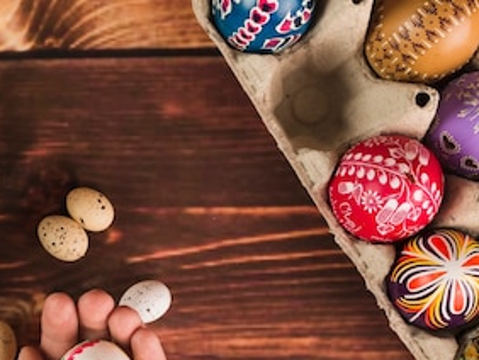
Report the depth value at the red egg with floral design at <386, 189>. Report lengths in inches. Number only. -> 22.9
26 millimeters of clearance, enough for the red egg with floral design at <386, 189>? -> No.
